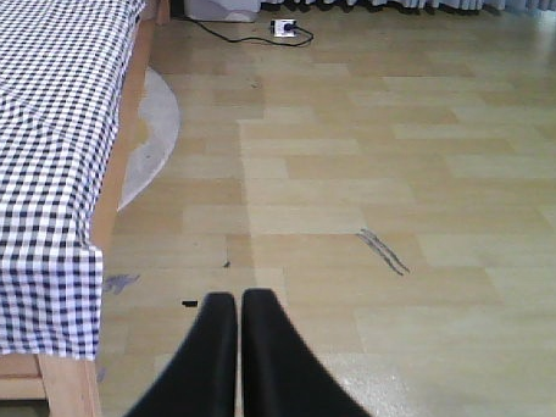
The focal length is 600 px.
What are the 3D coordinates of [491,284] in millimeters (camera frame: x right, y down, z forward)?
(457, 162, 1345)

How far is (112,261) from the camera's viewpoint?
142.3cm

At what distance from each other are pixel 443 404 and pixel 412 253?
0.39 meters

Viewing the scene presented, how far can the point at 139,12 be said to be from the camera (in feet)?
5.29

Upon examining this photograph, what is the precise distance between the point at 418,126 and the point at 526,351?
2.825 feet

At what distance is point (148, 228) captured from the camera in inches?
55.23

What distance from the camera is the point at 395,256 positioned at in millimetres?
1394

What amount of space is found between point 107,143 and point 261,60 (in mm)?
1271

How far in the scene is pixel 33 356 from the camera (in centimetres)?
90.7

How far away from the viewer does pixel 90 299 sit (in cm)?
82.9

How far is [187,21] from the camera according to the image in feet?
9.18

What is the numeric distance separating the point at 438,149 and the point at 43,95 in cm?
113.9

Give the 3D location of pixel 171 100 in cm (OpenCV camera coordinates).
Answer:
(-38.1, -38.7, 212.7)

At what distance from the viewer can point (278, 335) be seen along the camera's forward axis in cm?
9.4

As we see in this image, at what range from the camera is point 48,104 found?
1.05m

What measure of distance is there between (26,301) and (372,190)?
99.6cm

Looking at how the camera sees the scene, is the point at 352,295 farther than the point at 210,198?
No

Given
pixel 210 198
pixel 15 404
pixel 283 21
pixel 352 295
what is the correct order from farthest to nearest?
pixel 283 21, pixel 210 198, pixel 352 295, pixel 15 404

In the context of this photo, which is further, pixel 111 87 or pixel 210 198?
pixel 210 198

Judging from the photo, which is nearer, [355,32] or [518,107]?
[518,107]

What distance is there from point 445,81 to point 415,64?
162 mm

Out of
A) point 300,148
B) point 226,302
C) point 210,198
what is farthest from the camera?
point 300,148

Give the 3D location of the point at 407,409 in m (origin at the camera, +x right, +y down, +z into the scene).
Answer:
(0.222, 0.344, 1.080)
